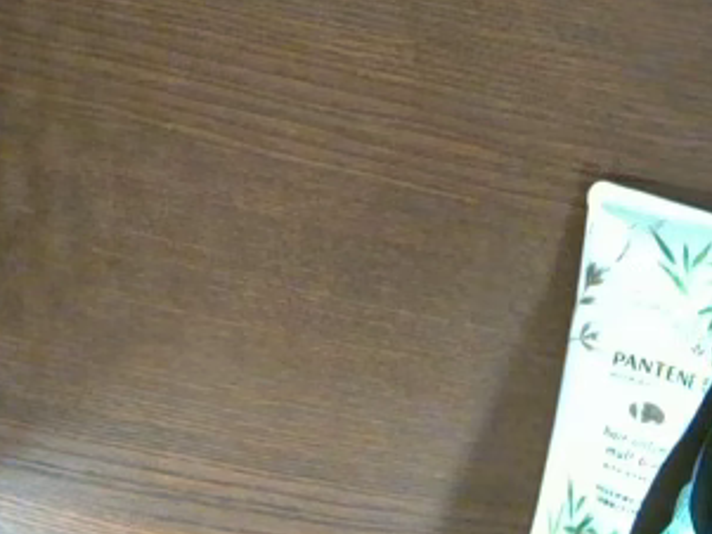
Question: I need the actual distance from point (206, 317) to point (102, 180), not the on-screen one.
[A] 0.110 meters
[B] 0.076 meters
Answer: B

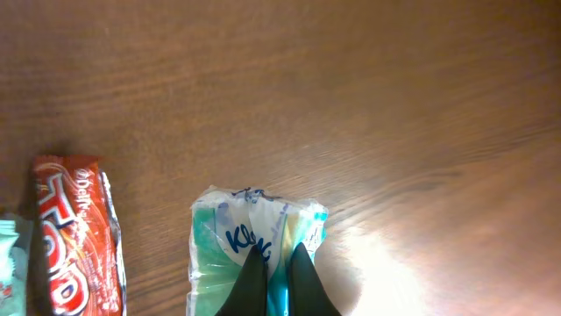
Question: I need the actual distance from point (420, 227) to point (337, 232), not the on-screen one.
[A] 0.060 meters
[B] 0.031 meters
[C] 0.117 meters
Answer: C

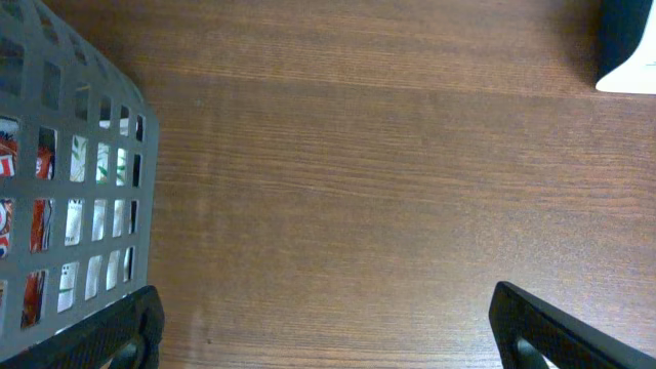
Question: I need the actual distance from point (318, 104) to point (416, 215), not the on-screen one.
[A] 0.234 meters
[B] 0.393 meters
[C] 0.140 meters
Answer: C

